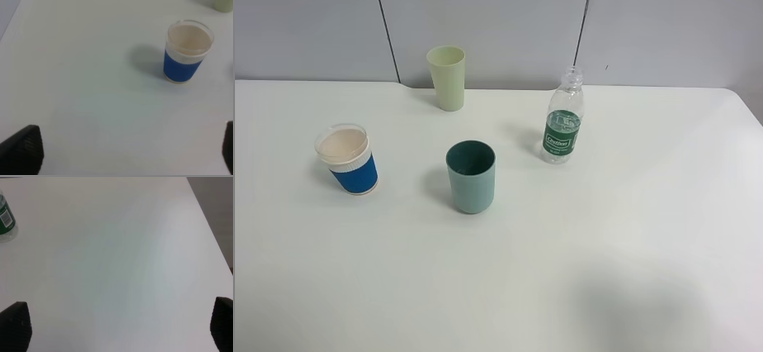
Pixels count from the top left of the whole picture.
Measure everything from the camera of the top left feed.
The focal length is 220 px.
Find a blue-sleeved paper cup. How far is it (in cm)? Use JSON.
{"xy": [186, 54], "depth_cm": 32.3}
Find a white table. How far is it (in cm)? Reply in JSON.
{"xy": [91, 91], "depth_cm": 38.6}
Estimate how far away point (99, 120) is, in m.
0.35
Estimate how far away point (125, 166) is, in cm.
30.6
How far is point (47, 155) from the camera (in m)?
0.31
